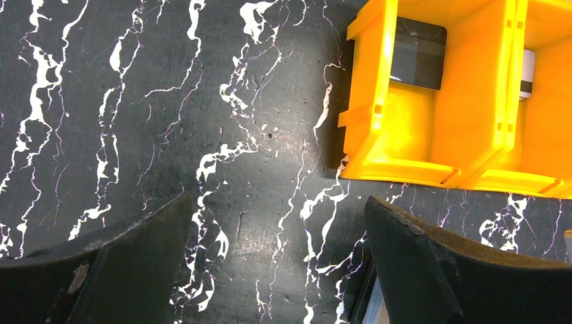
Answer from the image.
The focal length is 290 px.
- Give the depth of the spot at (512, 212) relative to the camera. Measure in millimetres.
- 340 millimeters, roughly.
- does the spot at (372, 222) exceed 300 millimeters in distance from the camera
Write 1 for yes and 0 for no.
- 0
- How far away does the spot at (340, 187) sit from the point where this was shot, in millimetres?
- Its depth is about 299 millimeters.
